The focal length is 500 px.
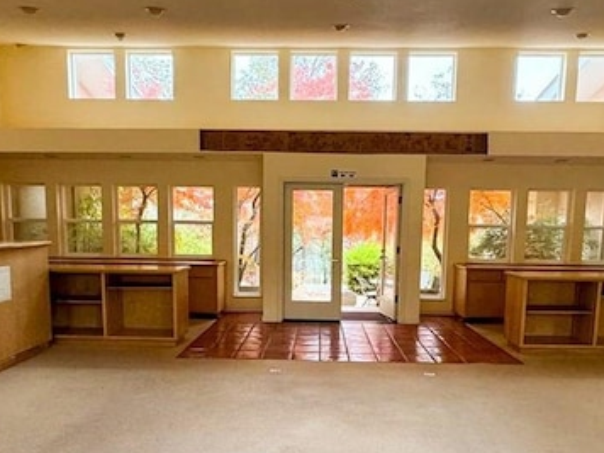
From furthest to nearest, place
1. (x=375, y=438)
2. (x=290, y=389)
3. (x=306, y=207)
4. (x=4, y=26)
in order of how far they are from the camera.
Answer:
1. (x=306, y=207)
2. (x=4, y=26)
3. (x=290, y=389)
4. (x=375, y=438)

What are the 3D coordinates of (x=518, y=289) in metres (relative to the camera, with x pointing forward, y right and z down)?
(5.89, 2.57, 0.76)

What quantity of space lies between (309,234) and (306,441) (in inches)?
180

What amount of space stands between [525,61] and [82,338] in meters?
7.62

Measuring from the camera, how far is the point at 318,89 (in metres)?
8.31

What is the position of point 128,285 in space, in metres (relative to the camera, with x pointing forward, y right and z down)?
(6.10, -2.11, 0.74)

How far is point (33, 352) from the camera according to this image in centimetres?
537

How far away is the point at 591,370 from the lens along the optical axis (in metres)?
5.04

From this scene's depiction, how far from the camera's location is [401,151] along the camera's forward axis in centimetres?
755

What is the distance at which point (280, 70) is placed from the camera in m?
8.33

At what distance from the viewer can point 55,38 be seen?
22.6 feet

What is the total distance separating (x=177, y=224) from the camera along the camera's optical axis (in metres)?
8.53

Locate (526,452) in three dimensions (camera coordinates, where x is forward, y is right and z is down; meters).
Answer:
(3.13, 1.47, 1.48)

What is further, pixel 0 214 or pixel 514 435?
pixel 0 214

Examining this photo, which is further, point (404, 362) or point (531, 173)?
point (531, 173)

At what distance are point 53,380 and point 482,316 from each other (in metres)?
6.08

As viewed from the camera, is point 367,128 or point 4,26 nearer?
point 4,26

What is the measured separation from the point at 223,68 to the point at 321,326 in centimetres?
438

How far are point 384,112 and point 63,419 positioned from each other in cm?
641

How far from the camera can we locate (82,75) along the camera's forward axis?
852 centimetres

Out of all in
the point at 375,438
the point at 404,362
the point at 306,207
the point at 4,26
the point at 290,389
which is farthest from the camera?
the point at 306,207

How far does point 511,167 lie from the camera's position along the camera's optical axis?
27.1 feet

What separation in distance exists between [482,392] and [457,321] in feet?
11.6
